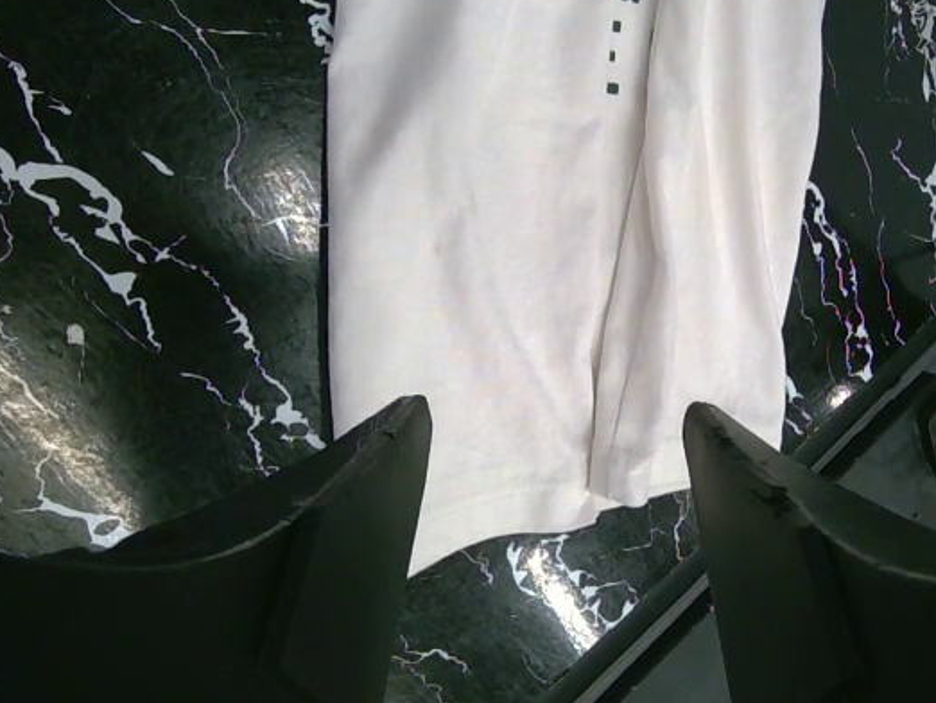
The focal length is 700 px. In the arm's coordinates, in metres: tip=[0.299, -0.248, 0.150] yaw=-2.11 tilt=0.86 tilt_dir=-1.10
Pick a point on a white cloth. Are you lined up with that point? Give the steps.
White cloth: pixel (565, 219)
Going straight down, the gripper lands at: (376, 327)
Error right in the image: about 0.081 m
Error up in the image: about 0.039 m
Image right, in the arm's axes = (cos(yaw), sin(yaw)) = (cos(-2.11), sin(-2.11)) = (-0.513, -0.858)
Image up, in the arm's axes = (-sin(yaw), cos(yaw)) = (0.858, -0.513)
Move = error right * image right + error up * image up = 0.081 * (-0.513, -0.858) + 0.039 * (0.858, -0.513) = (-0.008, -0.090) m
Goal = tip + move = (0.299, -0.248) + (-0.008, -0.090) = (0.291, -0.338) m
Distance to move = sqrt((-0.008)^2 + (-0.090)^2) = 0.090 m
Lined up (within 0.02 m)? 0.090 >= 0.02, so no
